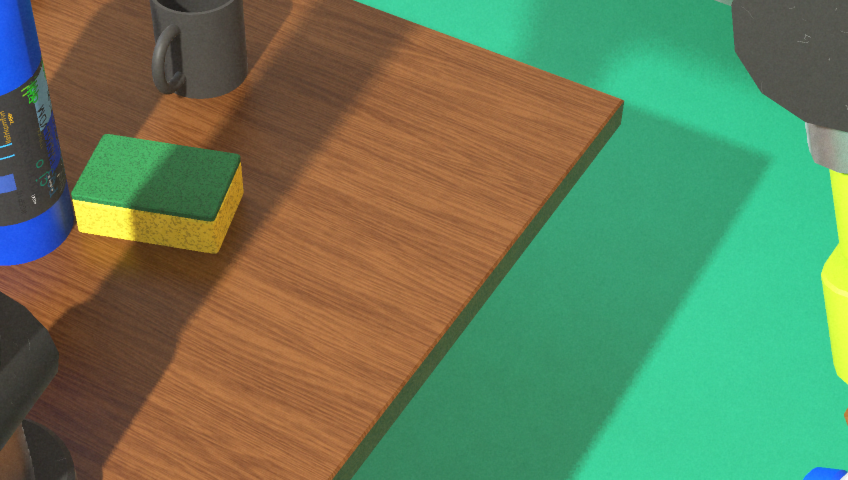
more remote of point (818, 270) and the mug at (198, 47): point (818, 270)
real distance point (242, 78) to the mug at (198, 47) (cm): 6.2
depth reading for point (242, 78) (cm): 124.4
point (818, 270) to the sponge at (158, 193) dist (cm): 112.5
more remote of point (132, 397) and point (228, 34): point (228, 34)
point (236, 338) z distance from camera (cm): 104.5
point (10, 263) camera depth (cm): 109.0
